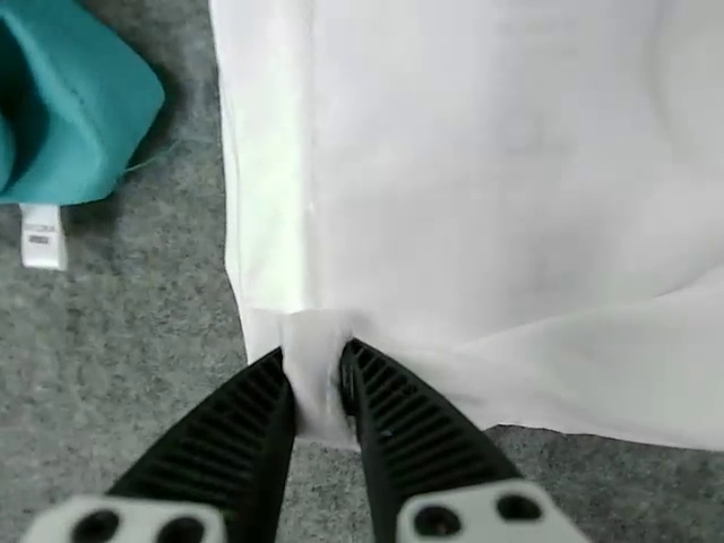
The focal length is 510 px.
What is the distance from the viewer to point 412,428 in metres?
0.10

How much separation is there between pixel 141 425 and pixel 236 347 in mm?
41

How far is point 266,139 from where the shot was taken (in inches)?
5.09

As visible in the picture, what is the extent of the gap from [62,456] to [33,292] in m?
0.06

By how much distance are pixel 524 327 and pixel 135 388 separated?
0.12 m

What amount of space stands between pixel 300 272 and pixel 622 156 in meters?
0.09

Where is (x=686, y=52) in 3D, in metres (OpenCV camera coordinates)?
(0.082, -0.052, 0.124)

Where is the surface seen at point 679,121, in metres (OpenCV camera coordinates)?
(0.083, -0.036, 0.130)

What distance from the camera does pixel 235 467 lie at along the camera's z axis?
8.6 cm

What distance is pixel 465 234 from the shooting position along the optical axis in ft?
0.45

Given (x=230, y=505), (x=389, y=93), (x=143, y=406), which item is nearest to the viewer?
(x=230, y=505)

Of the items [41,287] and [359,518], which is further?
[359,518]

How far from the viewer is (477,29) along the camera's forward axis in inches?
4.81

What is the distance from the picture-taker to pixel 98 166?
0.12 metres

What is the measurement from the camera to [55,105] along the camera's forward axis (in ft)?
0.35

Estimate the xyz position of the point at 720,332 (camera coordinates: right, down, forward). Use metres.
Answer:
(0.103, 0.018, 0.142)

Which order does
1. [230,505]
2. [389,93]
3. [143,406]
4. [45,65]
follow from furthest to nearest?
[143,406]
[389,93]
[45,65]
[230,505]

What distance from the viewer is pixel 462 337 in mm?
148

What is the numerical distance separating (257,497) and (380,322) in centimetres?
7.2

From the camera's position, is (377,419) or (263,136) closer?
(377,419)

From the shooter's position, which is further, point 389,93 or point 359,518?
point 359,518

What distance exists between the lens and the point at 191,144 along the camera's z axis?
0.429ft

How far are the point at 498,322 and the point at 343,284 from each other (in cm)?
4.6
